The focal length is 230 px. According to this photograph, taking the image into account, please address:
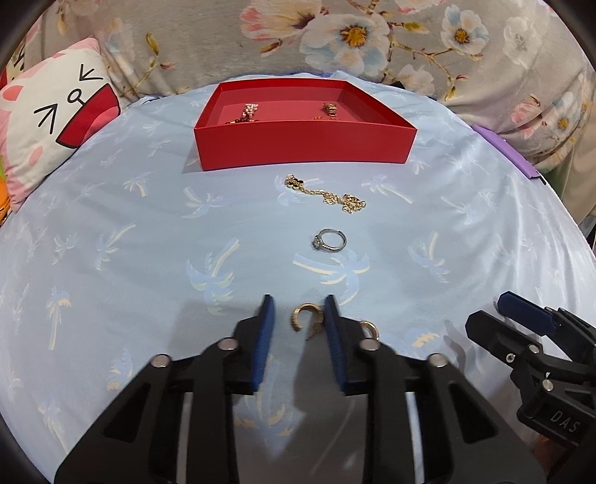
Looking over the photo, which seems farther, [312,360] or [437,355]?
[312,360]

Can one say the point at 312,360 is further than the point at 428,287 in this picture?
No

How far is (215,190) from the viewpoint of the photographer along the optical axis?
0.194 meters

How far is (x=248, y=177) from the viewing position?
0.208 metres

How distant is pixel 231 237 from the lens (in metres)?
0.159

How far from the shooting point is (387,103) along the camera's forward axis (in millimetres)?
387

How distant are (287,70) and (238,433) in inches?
24.83

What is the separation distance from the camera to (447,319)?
0.123 m

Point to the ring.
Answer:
(328, 240)

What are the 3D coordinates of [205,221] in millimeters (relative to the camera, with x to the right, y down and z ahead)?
(-73, -16, 167)

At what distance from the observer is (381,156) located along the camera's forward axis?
239 millimetres

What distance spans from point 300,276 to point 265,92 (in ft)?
1.206

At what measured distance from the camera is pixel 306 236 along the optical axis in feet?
0.537

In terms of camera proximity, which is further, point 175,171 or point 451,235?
point 175,171

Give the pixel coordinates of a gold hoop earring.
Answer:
[306, 317]

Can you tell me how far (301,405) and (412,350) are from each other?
0.070 metres

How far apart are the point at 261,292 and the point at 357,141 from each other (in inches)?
7.16

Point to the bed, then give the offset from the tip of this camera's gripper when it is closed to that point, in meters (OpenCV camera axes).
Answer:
(111, 242), offset (-0.158, -0.034, 0.016)

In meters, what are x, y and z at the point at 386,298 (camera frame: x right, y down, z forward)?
(0.055, 0.036, 0.134)

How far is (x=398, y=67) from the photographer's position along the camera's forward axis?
0.432m
